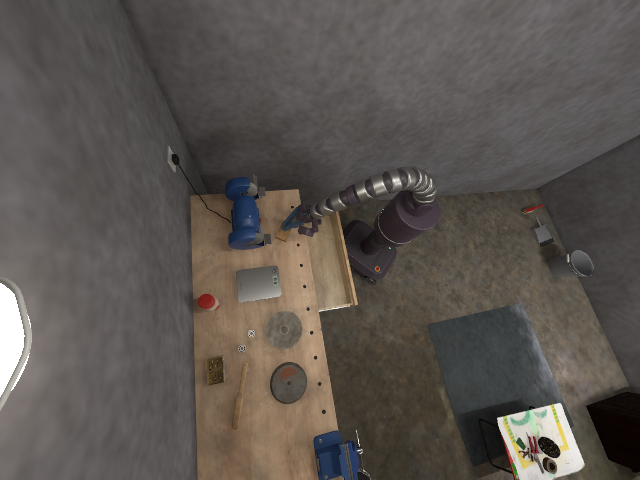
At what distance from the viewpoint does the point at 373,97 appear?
4.526 ft

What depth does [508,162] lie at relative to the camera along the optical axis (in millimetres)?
2393

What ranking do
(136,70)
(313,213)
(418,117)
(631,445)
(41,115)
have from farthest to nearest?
(631,445) → (418,117) → (313,213) → (136,70) → (41,115)

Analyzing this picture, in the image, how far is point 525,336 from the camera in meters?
2.52

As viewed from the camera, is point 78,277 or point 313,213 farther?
point 313,213

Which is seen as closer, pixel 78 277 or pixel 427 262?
pixel 78 277

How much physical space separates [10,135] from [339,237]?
1.37 m

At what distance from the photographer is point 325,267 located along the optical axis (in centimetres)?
161.3

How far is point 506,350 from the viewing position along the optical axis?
2.43 m

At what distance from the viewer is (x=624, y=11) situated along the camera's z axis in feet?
3.80

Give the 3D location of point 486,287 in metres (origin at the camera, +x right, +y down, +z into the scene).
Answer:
(1.711, 0.488, 2.617)

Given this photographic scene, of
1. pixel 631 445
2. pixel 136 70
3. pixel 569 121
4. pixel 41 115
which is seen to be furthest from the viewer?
pixel 631 445

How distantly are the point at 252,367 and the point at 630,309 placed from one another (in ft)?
11.80

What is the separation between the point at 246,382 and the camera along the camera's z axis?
3.921ft

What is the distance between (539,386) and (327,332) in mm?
2076

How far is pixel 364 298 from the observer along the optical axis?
2339 millimetres

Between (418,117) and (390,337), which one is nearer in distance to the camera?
(418,117)

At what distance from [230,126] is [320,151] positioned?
1.984ft

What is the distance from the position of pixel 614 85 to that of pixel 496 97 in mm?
820

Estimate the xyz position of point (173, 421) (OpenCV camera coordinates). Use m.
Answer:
(-0.510, 0.632, 0.888)

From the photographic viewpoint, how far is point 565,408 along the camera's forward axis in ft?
7.73

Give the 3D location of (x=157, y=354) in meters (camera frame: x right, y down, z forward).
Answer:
(-0.523, 0.368, 0.819)

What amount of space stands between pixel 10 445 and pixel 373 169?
2.13 meters
